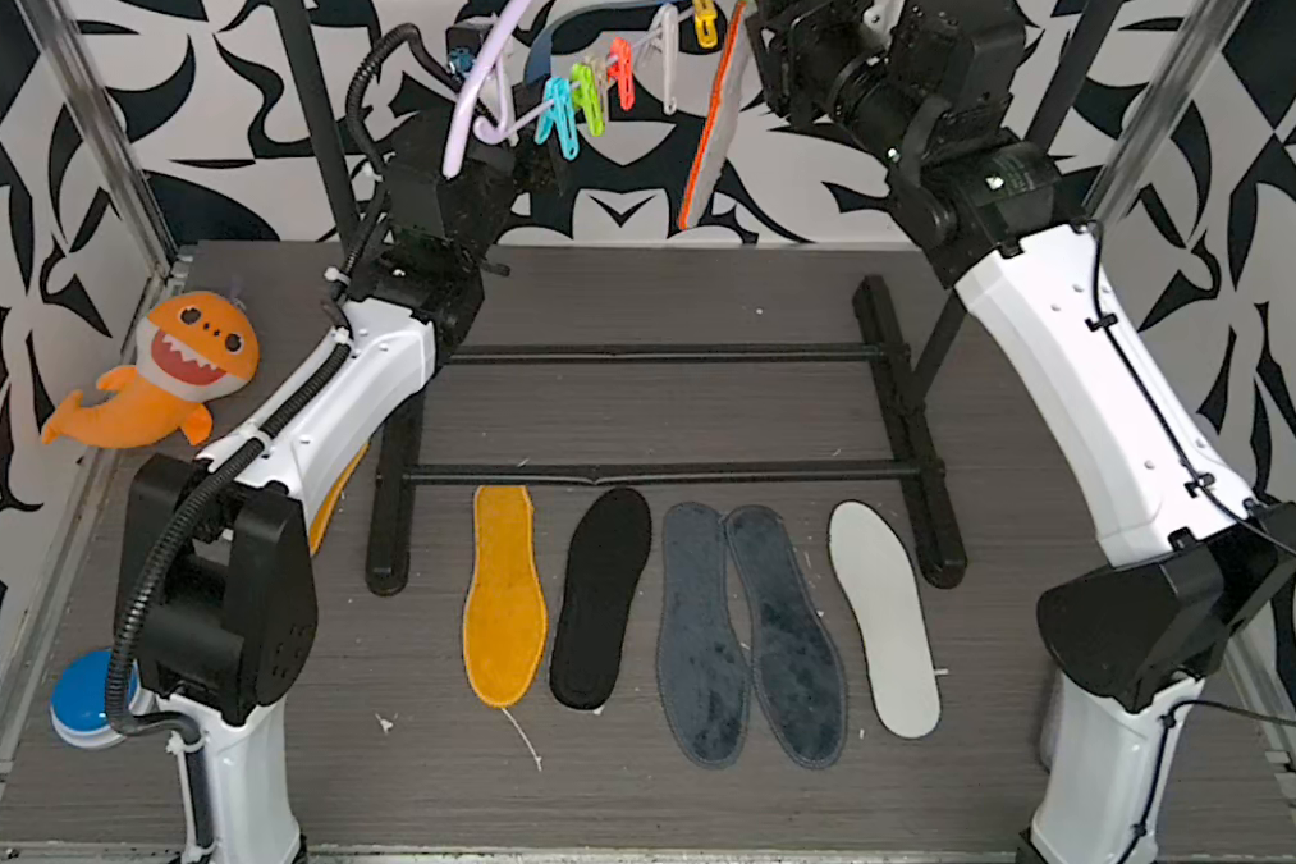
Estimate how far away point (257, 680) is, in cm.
51.1
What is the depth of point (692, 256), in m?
1.262
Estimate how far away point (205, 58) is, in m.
1.064
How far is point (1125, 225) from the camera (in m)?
1.200
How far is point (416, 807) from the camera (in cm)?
82.7
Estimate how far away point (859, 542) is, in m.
0.970
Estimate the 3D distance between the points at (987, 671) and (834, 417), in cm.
30.5
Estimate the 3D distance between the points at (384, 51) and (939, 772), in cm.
74.7
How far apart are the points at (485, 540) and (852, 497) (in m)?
0.382
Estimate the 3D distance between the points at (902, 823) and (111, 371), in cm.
88.2
